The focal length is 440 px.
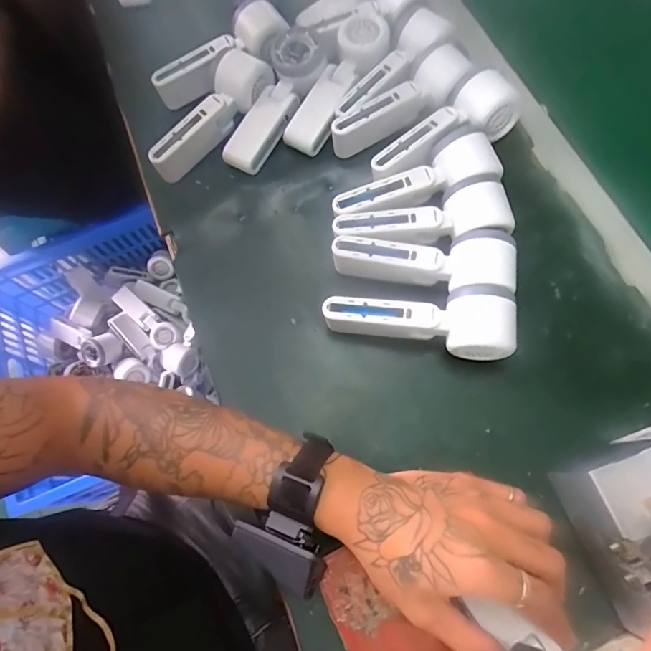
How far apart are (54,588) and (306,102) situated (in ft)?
1.543

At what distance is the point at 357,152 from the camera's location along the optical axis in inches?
19.01

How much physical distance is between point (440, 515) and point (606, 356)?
233mm

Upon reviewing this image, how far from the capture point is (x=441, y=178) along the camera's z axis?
0.430m

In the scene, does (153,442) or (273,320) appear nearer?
(153,442)

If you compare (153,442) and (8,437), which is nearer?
(8,437)

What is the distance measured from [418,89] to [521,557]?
0.426m

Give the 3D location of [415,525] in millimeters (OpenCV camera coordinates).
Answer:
(59, 130, 289)

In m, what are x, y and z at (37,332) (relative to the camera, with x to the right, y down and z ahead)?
(-0.573, 0.014, 0.884)

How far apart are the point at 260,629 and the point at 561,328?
1.408 ft

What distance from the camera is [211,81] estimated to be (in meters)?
0.473

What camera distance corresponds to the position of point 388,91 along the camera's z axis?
0.455 meters

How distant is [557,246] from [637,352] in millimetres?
122

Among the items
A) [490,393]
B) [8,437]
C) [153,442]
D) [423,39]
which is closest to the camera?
[8,437]

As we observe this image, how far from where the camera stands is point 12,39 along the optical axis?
38.4 cm

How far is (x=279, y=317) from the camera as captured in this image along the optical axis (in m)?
0.517

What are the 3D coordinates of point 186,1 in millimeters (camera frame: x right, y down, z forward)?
(-209, -487, 669)

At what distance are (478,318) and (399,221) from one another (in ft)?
0.386

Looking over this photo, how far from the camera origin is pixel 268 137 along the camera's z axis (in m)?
0.464

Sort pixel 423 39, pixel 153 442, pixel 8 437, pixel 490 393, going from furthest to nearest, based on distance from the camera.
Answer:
1. pixel 423 39
2. pixel 490 393
3. pixel 153 442
4. pixel 8 437

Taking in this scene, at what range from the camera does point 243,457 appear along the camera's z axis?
32.5cm

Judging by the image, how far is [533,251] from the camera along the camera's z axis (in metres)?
0.444

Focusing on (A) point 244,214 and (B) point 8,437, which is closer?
(B) point 8,437
